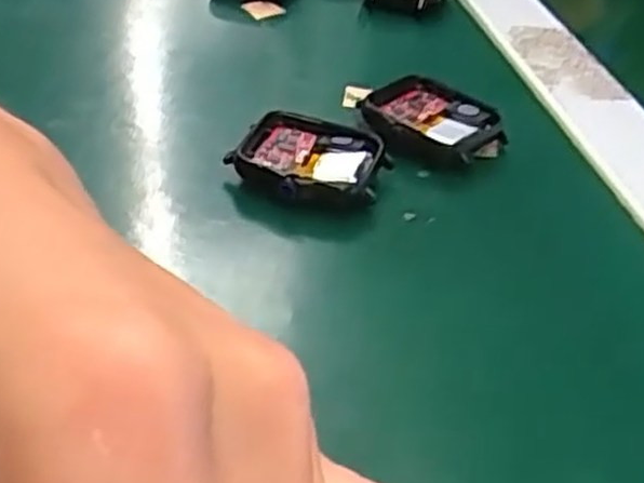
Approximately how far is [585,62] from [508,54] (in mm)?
35

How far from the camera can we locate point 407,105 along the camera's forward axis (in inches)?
11.70

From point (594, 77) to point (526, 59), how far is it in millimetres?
29

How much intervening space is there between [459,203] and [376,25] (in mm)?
143

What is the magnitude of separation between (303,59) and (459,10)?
0.075 metres

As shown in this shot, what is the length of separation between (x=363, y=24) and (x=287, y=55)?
3.9cm

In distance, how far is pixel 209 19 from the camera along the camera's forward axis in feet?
1.178

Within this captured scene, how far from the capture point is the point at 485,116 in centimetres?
29.7

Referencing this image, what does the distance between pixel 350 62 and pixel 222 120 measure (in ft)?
0.226

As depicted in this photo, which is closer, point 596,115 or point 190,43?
point 596,115

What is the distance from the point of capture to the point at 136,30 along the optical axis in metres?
0.365

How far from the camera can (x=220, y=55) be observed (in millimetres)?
376

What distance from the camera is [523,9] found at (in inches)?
17.56

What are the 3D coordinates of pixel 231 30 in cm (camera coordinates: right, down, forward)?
(-3.9, -9.2, 36.2)

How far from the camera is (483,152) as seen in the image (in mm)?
291

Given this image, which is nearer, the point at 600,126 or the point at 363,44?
the point at 600,126

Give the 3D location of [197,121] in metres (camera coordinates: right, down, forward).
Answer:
(-0.062, -0.060, 0.411)

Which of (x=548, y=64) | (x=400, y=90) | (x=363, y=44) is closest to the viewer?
(x=400, y=90)

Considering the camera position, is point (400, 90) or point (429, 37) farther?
point (429, 37)

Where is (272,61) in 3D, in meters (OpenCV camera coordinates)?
(-0.023, -0.082, 0.380)

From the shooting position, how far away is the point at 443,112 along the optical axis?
0.981ft

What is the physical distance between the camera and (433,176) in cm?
27.9

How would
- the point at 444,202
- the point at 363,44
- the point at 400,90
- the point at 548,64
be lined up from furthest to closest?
the point at 363,44, the point at 548,64, the point at 400,90, the point at 444,202
